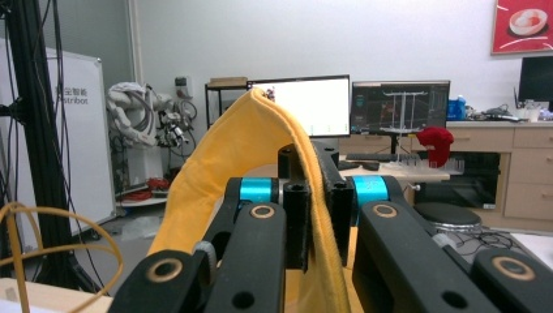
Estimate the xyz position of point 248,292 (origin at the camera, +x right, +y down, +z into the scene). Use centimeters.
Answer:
(-0.5, 2.3, 4.8)

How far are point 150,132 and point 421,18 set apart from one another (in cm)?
292.3

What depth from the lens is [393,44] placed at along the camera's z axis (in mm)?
2856

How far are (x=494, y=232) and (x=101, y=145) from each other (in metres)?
3.189

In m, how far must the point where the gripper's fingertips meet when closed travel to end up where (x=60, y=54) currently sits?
1.353

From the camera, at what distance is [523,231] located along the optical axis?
7.203 ft

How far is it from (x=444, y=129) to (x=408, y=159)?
32.9 cm

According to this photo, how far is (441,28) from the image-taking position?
272.5 centimetres

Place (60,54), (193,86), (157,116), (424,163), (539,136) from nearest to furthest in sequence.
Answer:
1. (60,54)
2. (424,163)
3. (539,136)
4. (157,116)
5. (193,86)

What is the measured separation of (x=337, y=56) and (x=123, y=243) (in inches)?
104.15

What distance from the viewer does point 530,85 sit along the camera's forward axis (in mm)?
2380

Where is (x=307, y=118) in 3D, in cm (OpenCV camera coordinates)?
(18.6, -23.2, 172.9)

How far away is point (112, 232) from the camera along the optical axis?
2.334m

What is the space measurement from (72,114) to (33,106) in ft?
3.253

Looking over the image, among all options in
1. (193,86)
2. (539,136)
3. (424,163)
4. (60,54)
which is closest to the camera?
(60,54)

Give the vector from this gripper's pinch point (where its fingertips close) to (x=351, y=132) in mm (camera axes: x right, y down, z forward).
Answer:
(456, -154, 1648)

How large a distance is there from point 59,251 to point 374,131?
1.777 m

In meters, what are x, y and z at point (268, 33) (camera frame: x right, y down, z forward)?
(-0.096, -1.373, 3.161)

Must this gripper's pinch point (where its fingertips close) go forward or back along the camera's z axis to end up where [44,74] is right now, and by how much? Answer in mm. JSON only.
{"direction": "forward", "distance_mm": 1068}

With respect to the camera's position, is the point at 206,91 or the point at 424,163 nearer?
the point at 424,163

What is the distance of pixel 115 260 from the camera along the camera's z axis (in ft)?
6.286

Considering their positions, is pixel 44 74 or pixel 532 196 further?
pixel 532 196

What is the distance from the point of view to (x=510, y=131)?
2.185m

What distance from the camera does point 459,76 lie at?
8.961ft

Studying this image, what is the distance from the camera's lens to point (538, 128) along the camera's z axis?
2.126 m

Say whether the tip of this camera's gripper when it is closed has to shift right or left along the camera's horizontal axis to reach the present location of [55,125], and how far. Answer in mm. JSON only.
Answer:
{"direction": "left", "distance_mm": 974}

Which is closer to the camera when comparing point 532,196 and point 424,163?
point 424,163
